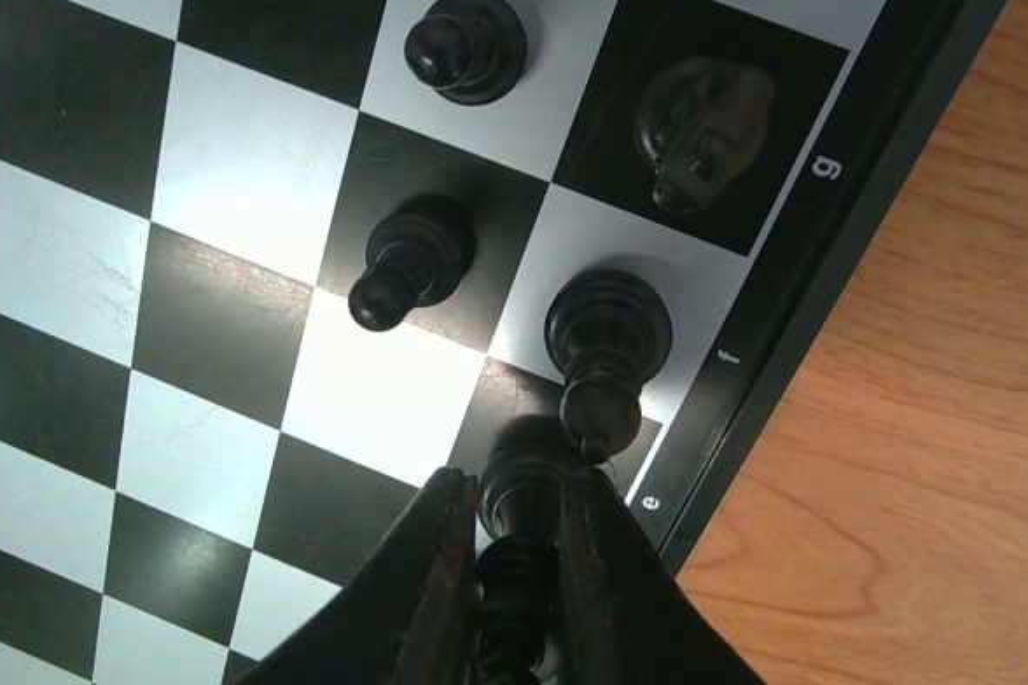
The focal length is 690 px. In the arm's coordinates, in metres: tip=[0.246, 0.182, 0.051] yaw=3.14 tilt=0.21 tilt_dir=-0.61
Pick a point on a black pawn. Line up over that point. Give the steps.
Black pawn: pixel (420, 249)
Going straight down, the gripper lands at: (549, 419)
Error right in the picture ≈ -0.019 m
Error up in the picture ≈ 0.032 m
Picture right, in the arm's axes = (cos(yaw), sin(yaw)) = (cos(3.14), sin(3.14)) = (-1.000, 0.002)
Picture up, in the arm's axes = (-sin(yaw), cos(yaw)) = (-0.002, -1.000)
Move = error right × picture right + error up × picture up = -0.019 × (-1.000, 0.002) + 0.032 × (-0.002, -1.000) = (0.019, -0.032) m
Target = tip + move = (0.246, 0.182) + (0.019, -0.032) = (0.265, 0.150) m
Length of the move = √(0.019² + (-0.032)²) = 0.037 m
Lined up already (within 0.02 m)? 0.037 ≥ 0.02, so no
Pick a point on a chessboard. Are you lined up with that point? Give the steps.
Chessboard: pixel (194, 117)
Going straight down, the gripper lands at: (549, 419)
Error right in the picture ≈ -0.059 m
Error up in the picture ≈ 0.049 m
Picture right, in the arm's axes = (cos(yaw), sin(yaw)) = (cos(3.14), sin(3.14)) = (-1.000, 0.002)
Picture up, in the arm's axes = (-sin(yaw), cos(yaw)) = (-0.002, -1.000)
Move = error right × picture right + error up × picture up = -0.059 × (-1.000, 0.002) + 0.049 × (-0.002, -1.000) = (0.059, -0.049) m
Target = tip + move = (0.246, 0.182) + (0.059, -0.049) = (0.305, 0.133) m
Length of the move = √(0.059² + (-0.049)²) = 0.077 m
Lined up (within 0.02 m)? 0.077 ≥ 0.02, so no
